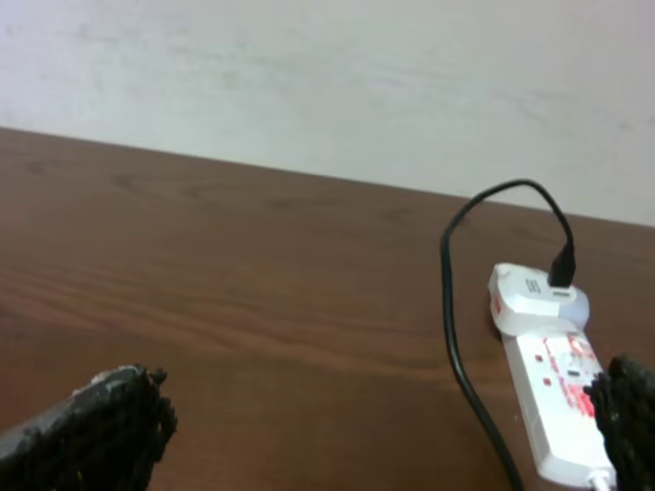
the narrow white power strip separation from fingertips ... 281 millimeters
